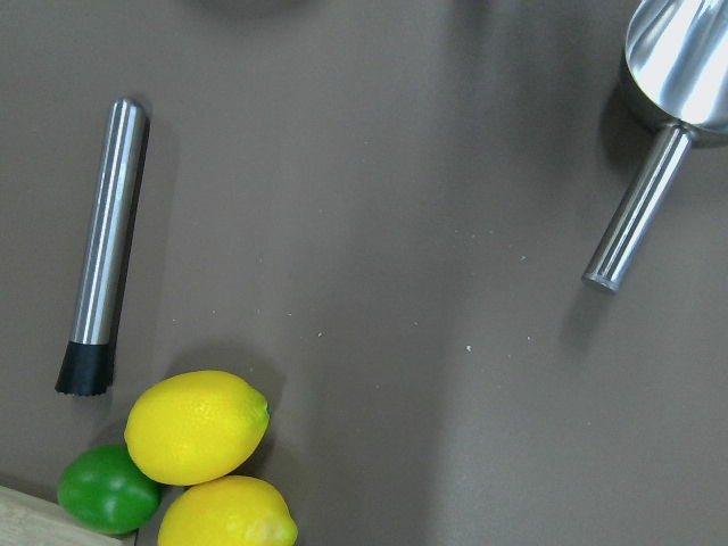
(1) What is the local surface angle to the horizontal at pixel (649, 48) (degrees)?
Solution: 31
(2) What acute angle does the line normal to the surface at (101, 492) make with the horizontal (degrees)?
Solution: 78
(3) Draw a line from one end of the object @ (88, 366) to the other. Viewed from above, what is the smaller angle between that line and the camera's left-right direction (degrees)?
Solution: 82
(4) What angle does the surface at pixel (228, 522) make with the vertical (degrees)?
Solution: 52
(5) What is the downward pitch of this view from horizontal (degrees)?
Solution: 79
